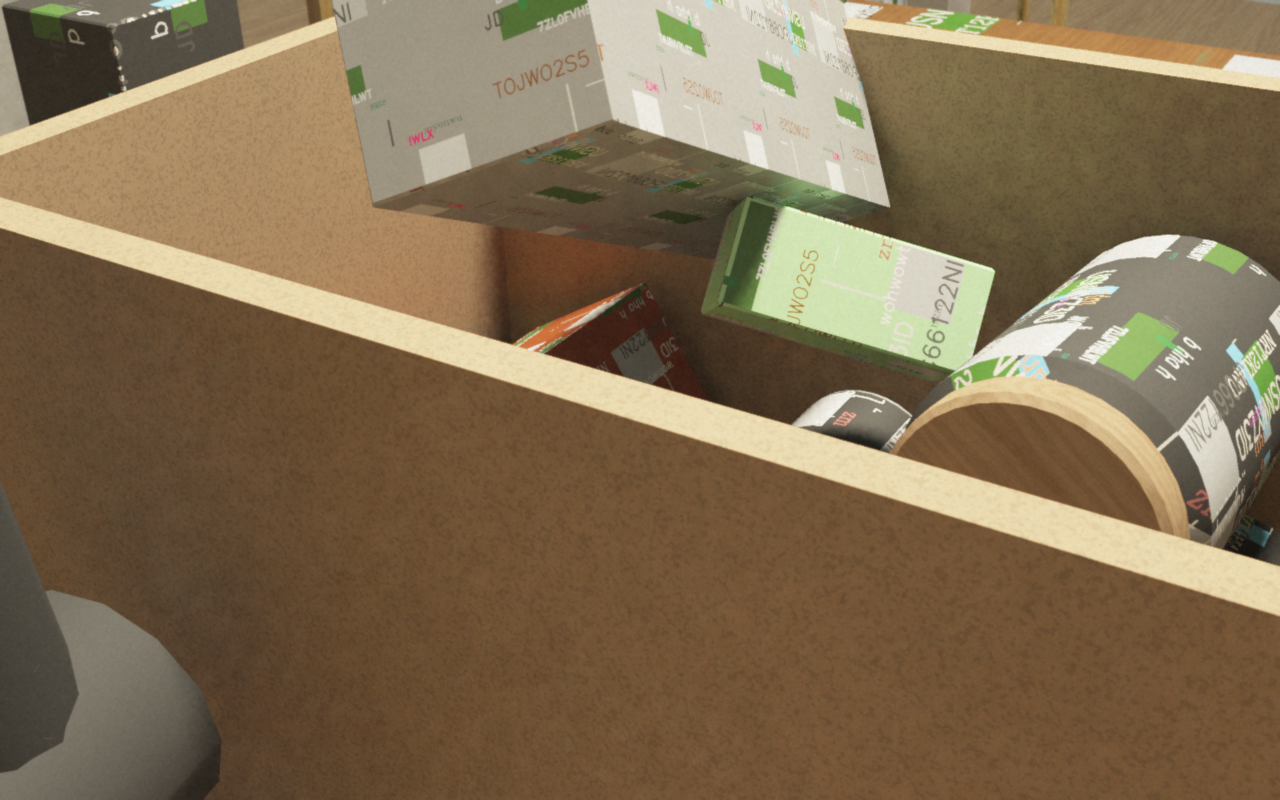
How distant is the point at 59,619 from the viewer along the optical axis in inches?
13.20

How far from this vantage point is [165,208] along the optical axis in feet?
1.50

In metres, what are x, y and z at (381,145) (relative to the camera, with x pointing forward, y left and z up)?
(0.340, 0.059, 0.058)

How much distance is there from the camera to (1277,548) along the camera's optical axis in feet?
1.50

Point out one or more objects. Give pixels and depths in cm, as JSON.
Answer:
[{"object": "box", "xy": [609, 114], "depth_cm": 31.4}]

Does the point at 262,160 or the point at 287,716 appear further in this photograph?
the point at 262,160

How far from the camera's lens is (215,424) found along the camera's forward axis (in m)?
0.35

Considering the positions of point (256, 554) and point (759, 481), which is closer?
point (759, 481)

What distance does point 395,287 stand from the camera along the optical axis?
560mm

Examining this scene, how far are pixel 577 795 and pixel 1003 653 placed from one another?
121 millimetres

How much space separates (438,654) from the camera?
338 millimetres

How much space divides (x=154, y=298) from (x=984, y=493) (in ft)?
0.64

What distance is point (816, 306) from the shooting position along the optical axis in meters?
0.41

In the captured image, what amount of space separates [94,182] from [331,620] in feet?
0.53

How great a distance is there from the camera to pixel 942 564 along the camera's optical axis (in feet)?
0.82

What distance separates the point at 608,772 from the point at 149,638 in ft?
0.36

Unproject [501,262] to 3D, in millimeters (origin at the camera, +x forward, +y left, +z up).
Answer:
(615, 57, 57)

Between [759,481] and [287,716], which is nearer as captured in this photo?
[759,481]
